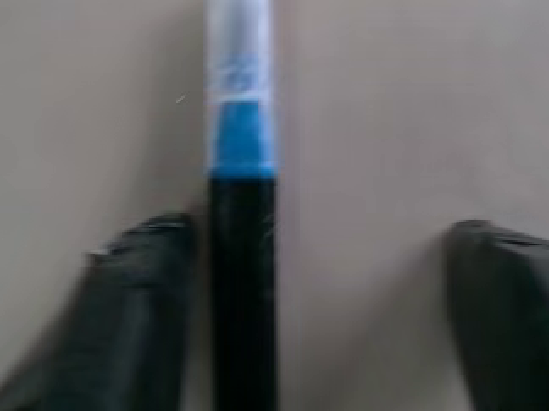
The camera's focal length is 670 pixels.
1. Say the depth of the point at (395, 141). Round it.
around 10 centimeters
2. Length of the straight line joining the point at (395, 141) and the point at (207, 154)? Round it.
around 3 centimeters
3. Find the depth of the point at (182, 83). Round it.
around 10 centimeters
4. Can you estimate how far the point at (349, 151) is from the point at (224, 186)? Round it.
around 2 centimeters
